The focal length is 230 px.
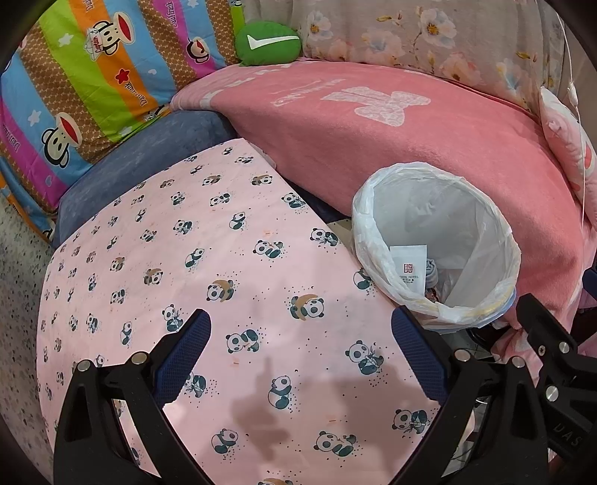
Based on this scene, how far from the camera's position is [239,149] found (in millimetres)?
453

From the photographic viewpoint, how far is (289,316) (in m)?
0.226

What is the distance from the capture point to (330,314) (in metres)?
0.222

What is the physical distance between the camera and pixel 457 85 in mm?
611

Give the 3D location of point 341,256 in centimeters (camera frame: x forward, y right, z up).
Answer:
(26.2, 4.9, -1.7)

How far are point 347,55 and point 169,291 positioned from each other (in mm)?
1220

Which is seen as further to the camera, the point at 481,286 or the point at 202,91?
the point at 202,91

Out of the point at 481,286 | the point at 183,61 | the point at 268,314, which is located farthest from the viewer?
the point at 183,61

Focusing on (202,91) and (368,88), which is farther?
(202,91)

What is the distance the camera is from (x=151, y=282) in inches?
10.61

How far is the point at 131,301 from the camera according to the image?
0.253m

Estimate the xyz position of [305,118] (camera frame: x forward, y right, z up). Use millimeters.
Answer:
(454, 13, 272)

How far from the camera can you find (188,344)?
8.0cm

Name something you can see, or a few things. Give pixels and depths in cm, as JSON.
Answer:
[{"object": "desk", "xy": [224, 261], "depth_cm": 27.7}]

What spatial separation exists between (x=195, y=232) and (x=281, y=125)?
35.5cm

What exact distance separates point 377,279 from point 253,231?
169mm

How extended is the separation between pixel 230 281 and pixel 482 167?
1.437ft

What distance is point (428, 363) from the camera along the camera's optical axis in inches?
2.65
